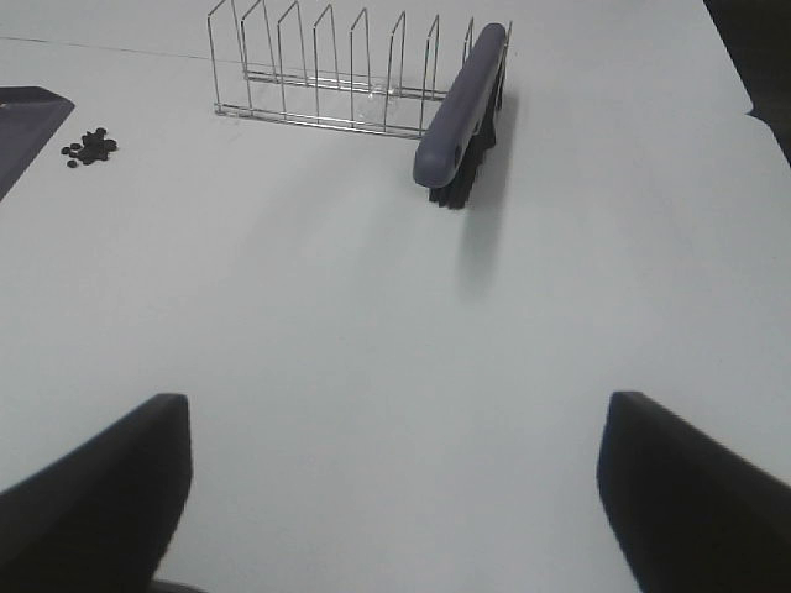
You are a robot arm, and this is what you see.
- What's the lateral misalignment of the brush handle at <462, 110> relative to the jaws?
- About 2.0 in right.
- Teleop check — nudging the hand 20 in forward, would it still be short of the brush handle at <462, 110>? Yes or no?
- no
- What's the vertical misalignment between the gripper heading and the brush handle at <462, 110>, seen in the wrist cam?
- It's 1.1 in up.
